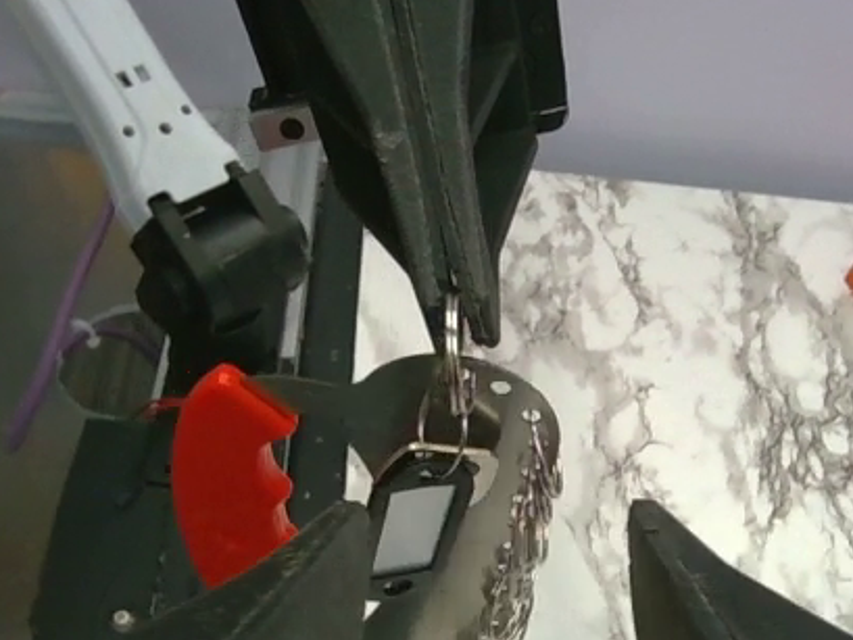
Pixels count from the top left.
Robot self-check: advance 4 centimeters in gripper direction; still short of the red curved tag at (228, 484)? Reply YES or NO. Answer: NO
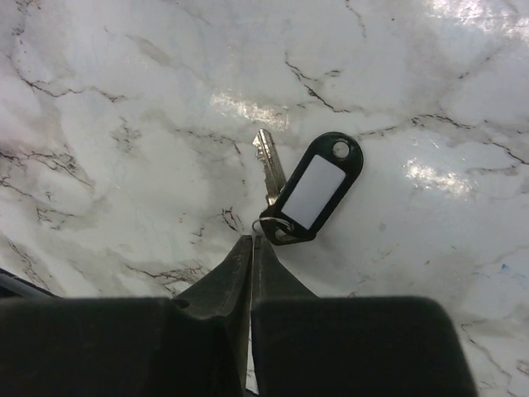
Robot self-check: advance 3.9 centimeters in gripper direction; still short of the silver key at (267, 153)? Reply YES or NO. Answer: NO
